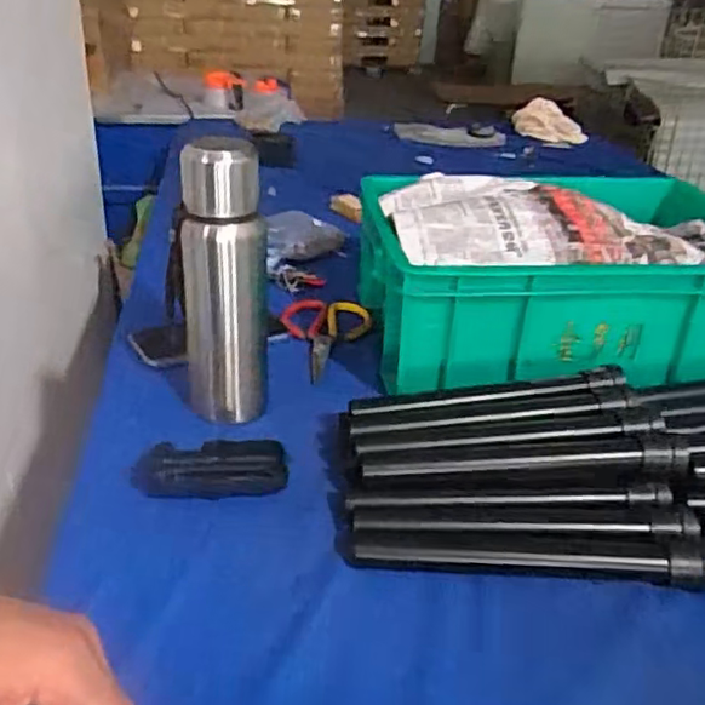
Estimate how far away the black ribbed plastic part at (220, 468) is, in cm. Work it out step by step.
Edge pixels: (134, 473), (288, 469)
Physical span: about 12.5 cm
Span in the image = sqrt((288 - 134)^2 + (473 - 469)^2) = 154 px
Focal length: about 760 px
Distance = focal length * physical span / span in the image = 760 * 12.5 / 154 = 61.7 cm
